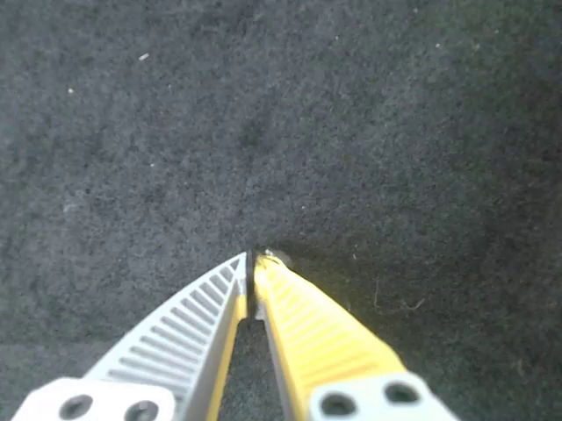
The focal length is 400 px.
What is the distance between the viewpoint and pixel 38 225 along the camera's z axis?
0.13 metres

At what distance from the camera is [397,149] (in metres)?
0.12

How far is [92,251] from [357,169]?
3.44 inches

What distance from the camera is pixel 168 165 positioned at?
4.81 inches

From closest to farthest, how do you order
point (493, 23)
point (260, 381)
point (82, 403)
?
1. point (82, 403)
2. point (493, 23)
3. point (260, 381)

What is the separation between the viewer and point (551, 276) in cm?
12.1

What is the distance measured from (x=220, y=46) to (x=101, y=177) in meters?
0.05

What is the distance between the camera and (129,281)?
0.423 ft

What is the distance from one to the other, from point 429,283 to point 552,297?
37 mm

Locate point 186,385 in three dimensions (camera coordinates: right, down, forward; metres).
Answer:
(-0.016, 0.034, 0.076)

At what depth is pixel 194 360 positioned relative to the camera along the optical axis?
0.269 ft

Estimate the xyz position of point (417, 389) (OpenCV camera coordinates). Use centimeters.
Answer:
(2.5, 3.2, 7.0)

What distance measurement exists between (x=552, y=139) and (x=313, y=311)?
86 millimetres

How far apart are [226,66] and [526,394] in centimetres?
13.8

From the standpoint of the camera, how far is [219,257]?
125 mm

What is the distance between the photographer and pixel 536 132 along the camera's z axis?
0.12 m

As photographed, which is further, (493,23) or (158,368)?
(493,23)

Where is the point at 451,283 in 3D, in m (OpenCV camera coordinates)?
(0.055, 0.024, 0.123)

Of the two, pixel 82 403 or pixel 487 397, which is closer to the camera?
pixel 82 403

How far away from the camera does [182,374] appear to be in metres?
0.08

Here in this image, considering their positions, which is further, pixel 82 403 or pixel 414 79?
pixel 414 79

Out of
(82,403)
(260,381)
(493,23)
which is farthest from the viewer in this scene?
(260,381)

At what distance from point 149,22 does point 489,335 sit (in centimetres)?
14.0
